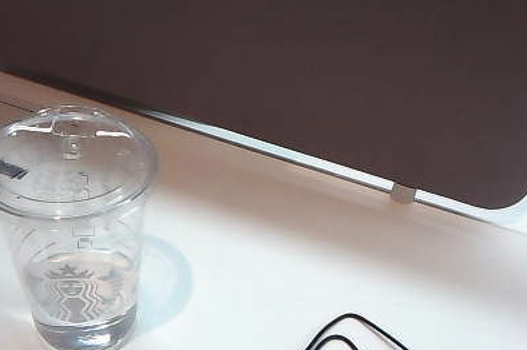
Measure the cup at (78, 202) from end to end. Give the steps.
Actual span ≈ 15.2 cm
Endpoints: (38, 113), (133, 322)
Span in the image = √((133 - 38)² + (322 - 113)²) = 230 px
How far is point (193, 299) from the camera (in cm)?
46.0
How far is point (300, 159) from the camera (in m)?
0.611
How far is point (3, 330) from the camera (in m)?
0.418
